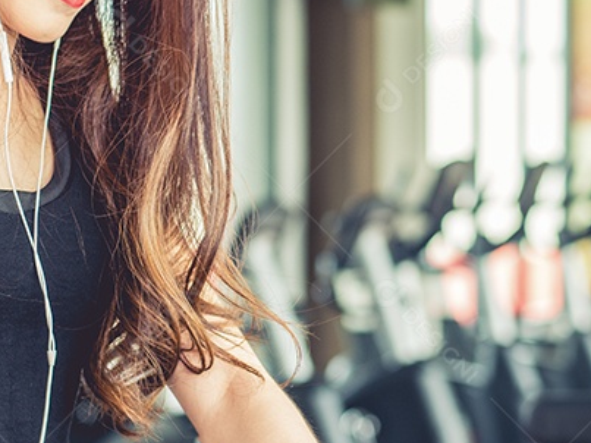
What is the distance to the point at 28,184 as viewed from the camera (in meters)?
1.26

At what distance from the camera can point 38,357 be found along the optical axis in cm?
123

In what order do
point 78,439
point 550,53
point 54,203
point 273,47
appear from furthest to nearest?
1. point 550,53
2. point 273,47
3. point 78,439
4. point 54,203

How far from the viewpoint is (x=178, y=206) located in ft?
4.38

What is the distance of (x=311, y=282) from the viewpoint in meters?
7.29

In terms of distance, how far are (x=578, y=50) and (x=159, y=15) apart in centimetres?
971

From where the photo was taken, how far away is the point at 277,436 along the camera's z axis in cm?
126

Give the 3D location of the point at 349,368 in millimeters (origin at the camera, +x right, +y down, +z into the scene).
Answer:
(173, 469, 5052)

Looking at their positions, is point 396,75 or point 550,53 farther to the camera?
point 550,53

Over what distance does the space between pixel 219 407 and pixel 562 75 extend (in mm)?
9635

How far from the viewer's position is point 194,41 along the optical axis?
4.38ft

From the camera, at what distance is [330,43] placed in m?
7.60

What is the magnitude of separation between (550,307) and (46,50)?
8.40 meters

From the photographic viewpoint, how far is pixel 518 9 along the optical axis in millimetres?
9658

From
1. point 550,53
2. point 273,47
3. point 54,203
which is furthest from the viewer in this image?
point 550,53

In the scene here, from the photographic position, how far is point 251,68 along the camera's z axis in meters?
7.55

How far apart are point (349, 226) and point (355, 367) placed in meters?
0.50

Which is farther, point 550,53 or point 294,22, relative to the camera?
point 550,53

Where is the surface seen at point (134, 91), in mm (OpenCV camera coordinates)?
(-138, -111, 1358)

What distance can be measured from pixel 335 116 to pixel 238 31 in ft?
2.13

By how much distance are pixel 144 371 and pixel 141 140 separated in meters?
0.19

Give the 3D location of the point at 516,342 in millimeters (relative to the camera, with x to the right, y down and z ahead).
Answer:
(786, 429, 5636)

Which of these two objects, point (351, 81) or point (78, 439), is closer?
point (78, 439)
